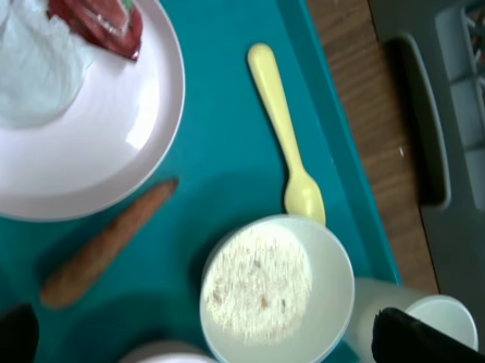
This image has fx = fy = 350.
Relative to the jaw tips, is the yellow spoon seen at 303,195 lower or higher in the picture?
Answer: higher
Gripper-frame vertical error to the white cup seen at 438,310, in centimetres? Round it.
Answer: 11 down
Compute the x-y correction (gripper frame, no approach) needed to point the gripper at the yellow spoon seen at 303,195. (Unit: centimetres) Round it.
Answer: 8 to the right, 5 down
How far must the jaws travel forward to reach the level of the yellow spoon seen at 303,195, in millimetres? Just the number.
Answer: 190
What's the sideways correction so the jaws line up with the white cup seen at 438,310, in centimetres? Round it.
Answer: 16 to the right
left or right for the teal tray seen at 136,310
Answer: left
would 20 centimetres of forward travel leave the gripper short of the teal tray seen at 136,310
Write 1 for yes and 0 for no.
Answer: 0
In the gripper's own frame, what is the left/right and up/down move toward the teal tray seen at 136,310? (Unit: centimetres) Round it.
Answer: 5 to the left, 13 down
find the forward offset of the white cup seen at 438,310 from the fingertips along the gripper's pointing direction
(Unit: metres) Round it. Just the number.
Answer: 0.11
